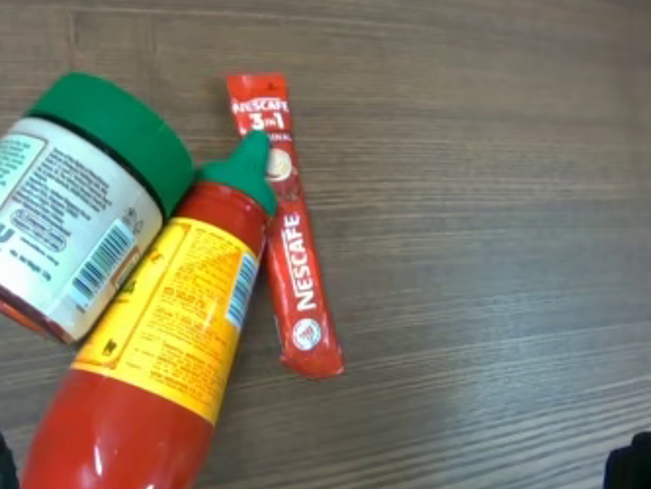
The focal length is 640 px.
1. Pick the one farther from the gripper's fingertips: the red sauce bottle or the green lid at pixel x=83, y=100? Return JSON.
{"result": "green lid"}
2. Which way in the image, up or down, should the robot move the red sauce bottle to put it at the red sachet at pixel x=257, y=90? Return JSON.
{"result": "up"}
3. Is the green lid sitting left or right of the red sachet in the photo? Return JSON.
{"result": "left"}
